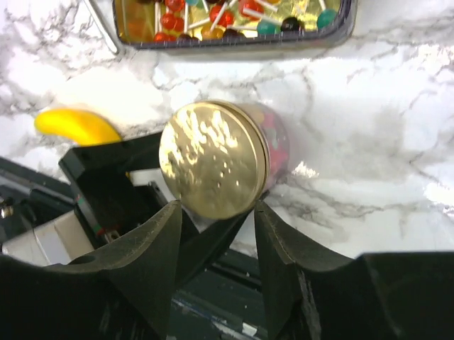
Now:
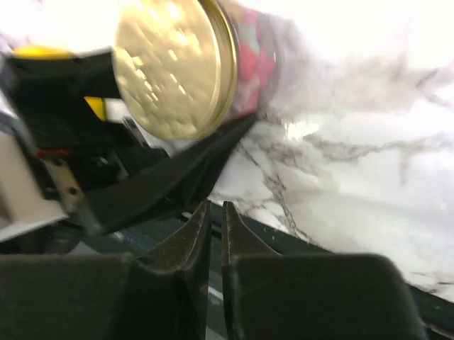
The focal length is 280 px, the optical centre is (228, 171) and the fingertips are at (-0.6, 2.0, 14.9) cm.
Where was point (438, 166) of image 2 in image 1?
[428, 223]
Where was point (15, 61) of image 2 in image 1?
[80, 149]
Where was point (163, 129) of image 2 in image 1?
[208, 207]
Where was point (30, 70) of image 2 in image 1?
[91, 158]
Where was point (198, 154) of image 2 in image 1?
[233, 221]
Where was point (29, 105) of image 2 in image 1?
[91, 189]
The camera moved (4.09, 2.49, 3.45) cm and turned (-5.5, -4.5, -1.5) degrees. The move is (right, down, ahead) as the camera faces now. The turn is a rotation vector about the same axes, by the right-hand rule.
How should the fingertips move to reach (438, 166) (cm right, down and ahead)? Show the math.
In image 1: (428, 223)
Lens distortion: small
Without the rotation = (428, 223) rotated by (5.5, 4.5, 1.5) degrees = (459, 204)
Parallax in y = 204 − 166 = 38 px
Pixels from centre = 204 − 171 = 33 px
Depth = (focal length × move down − pixels from centre × move ahead) / parallax = (280 × 2.49 − 33 × 3.45) / 38 = (697.2 − 113.85) / 38 = 583.35 / 38 = 15.4 cm
Right of the camera = (x − centre x) × depth / focal length = (438 − 228) × 15.4 / 280 = 11.6 cm
Down from the camera = (y − centre y) × depth / focal length = (166 − 171) × 15.4 / 280 = -0.3 cm
From the fingertips = (right, down, depth) − fingertips = (11.6, -0.3, 15.4) − (-0.6, 2.0, 14.9) = (12.2, -2.3, 0.5) cm
If I closed now, would that point be between the fingertips? no
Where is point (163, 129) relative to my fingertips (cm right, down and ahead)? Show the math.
In image 1: (208, 207)
Lens distortion: small
Without the rotation = (208, 207) rotated by (5.5, 4.5, 1.5) degrees = (230, 180)
Parallax in x = 230 − 163 = 67 px
Pixels from centre = 230 − 228 = 2 px
Depth = (focal length × move right − pixels from centre × move ahead) / parallax = (280 × 4.09 − 2 × 3.45) / 67 = (1145.2 − 6.9) / 67 = 1138.3 / 67 = 17.0 cm
Right of the camera = (x − centre x) × depth / focal length = (163 − 228) × 17.0 / 280 = -3.9 cm
Down from the camera = (y − centre y) × depth / focal length = (129 − 171) × 17.0 / 280 = -2.5 cm
From the fingertips = (right, down, depth) − fingertips = (-3.9, -2.5, 17.0) − (-0.6, 2.0, 14.9) = (-3.3, -4.5, 2.1) cm
If I closed now, would that point be between the fingertips? no
